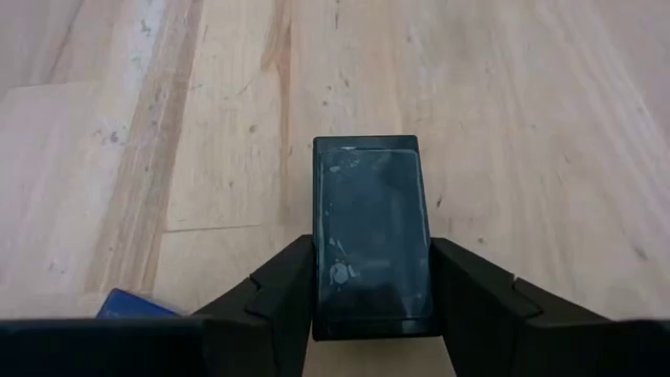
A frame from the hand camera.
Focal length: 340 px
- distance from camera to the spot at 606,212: 108 mm
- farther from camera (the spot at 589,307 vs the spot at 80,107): the spot at 80,107
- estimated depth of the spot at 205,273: 115 mm
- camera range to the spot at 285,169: 125 mm
